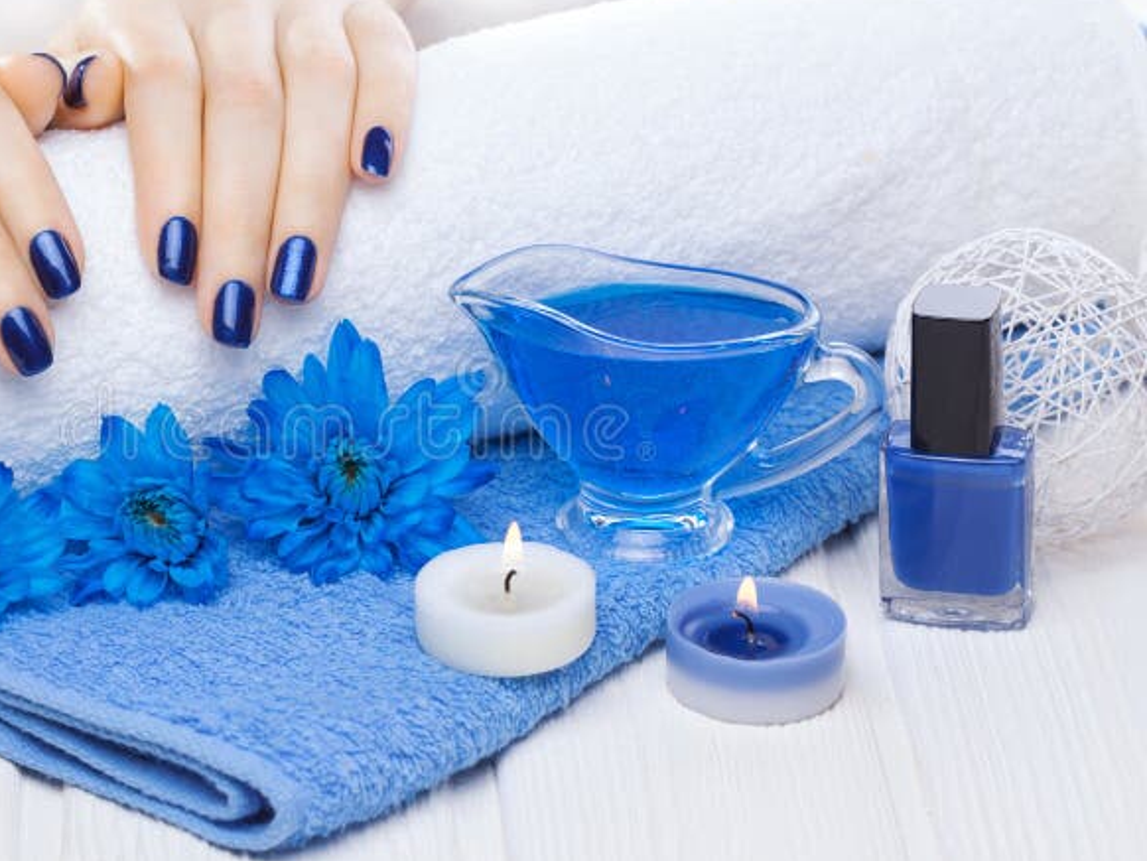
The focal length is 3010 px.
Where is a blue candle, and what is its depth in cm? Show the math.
Location: (755, 651)
Endpoints: (667, 645), (844, 657)
Apparent span = sqrt((844 - 667)^2 + (657 - 645)^2) = 177 px
Real span: about 3.7 cm
Depth = focal length * real span / apparent span = 3010 * 3.7 / 177 = 62.9 cm
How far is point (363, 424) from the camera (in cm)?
67.8
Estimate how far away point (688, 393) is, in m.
0.664
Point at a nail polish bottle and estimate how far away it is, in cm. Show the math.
Location: (954, 477)
Endpoints: (954, 284), (958, 623)
Apparent span = sqrt((958 - 954)^2 + (623 - 284)^2) = 339 px
Real span: about 7.3 cm
Depth = focal length * real span / apparent span = 3010 * 7.3 / 339 = 64.8 cm
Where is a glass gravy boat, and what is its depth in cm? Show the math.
Location: (661, 387)
Endpoints: (452, 296), (838, 454)
Apparent span = sqrt((838 - 452)^2 + (454 - 296)^2) = 417 px
Real span: about 9.5 cm
Depth = focal length * real span / apparent span = 3010 * 9.5 / 417 = 68.6 cm
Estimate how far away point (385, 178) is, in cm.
70.0
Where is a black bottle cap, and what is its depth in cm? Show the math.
Location: (956, 369)
Endpoints: (954, 454), (956, 284)
Apparent span = sqrt((956 - 954)^2 + (454 - 284)^2) = 170 px
Real span: about 3.6 cm
Depth = focal length * real span / apparent span = 3010 * 3.6 / 170 = 63.7 cm
